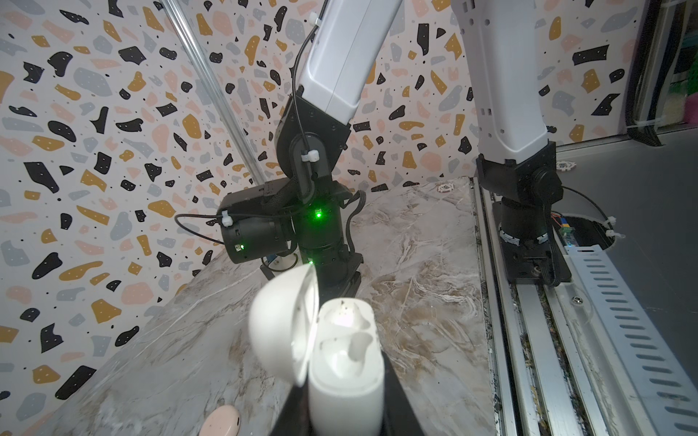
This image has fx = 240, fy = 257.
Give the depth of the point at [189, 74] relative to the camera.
About 73.4 centimetres

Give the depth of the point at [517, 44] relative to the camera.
About 25.0 centimetres

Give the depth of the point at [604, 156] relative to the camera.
About 50.5 centimetres

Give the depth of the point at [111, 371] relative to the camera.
About 48.5 centimetres

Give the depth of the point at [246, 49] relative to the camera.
About 71.4 centimetres

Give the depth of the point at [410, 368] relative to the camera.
About 30.1 centimetres

